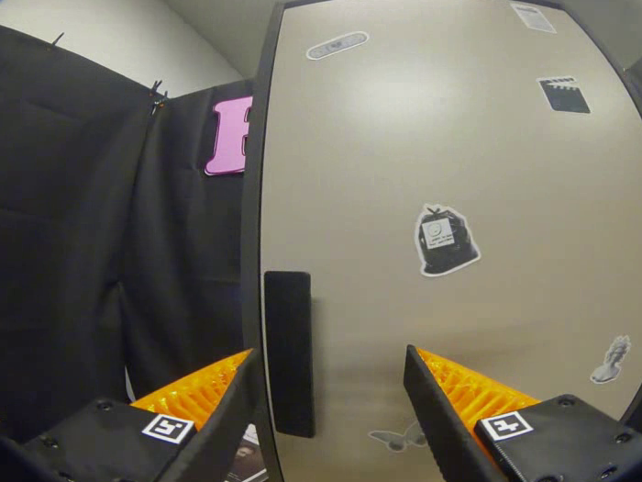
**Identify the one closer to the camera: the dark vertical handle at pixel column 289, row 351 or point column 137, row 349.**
dark vertical handle at pixel column 289, row 351

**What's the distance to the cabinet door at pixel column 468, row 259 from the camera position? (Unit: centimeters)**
18

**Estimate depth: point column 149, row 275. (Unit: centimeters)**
87

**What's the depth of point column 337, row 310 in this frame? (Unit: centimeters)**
21

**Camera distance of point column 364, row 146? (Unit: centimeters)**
21

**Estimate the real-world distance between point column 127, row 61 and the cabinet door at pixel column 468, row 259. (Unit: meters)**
2.45

